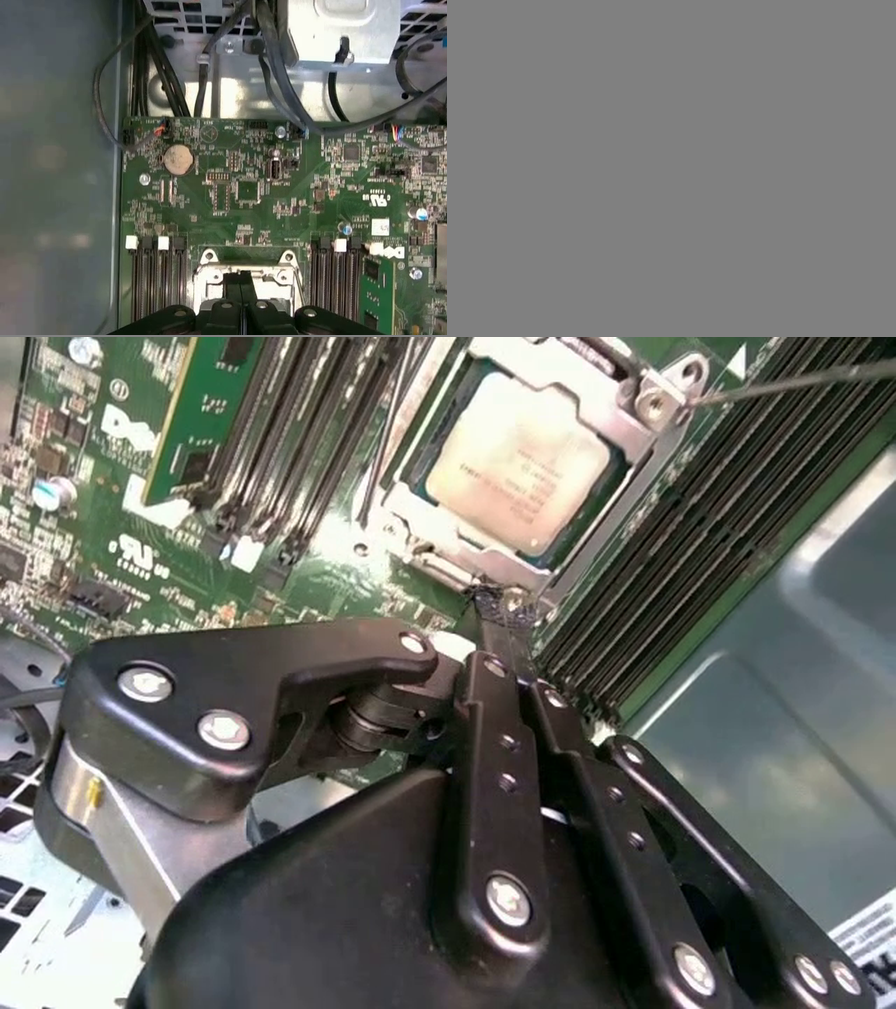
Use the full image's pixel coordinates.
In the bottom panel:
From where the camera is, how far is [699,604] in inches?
7.34

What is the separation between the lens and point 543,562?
17.7 centimetres

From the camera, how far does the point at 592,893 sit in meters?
0.08

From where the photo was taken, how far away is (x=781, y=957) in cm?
7.9

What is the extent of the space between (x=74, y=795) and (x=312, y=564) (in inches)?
4.88

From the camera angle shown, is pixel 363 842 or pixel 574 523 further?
pixel 574 523

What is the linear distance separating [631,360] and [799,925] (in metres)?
0.14

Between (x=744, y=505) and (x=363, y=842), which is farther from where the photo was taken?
(x=744, y=505)

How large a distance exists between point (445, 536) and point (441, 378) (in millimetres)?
44

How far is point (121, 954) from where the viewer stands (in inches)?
6.36

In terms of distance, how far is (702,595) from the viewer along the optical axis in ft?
0.61

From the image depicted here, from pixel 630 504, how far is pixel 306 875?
0.493 feet

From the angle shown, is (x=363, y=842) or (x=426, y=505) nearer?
(x=363, y=842)

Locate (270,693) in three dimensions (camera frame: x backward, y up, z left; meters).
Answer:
(-0.081, -0.003, 0.025)

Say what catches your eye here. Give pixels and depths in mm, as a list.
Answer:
- thin locking lever [799,383]: 118 mm
- cpu cover [418,526]: 171 mm

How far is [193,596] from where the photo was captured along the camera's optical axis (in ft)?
0.63

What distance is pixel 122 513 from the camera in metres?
0.18

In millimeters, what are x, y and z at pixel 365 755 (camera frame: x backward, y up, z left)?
(-110, -17, 16)
